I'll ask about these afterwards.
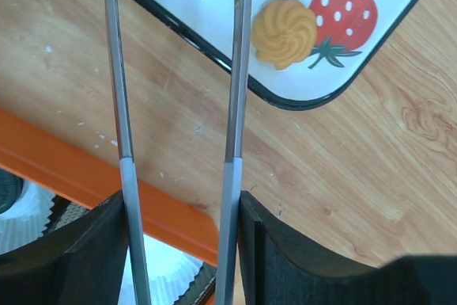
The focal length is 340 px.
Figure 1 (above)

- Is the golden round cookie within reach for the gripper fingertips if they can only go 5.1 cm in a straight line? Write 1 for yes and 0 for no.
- 0
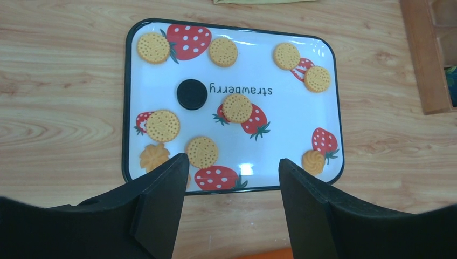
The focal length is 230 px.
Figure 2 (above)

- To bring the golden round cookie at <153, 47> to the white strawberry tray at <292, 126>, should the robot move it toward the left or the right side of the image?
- right
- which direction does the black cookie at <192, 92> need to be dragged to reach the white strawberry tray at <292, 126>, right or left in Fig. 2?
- right
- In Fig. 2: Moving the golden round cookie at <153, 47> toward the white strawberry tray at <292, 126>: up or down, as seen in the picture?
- down
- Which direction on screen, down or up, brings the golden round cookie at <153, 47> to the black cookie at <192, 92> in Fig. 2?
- down
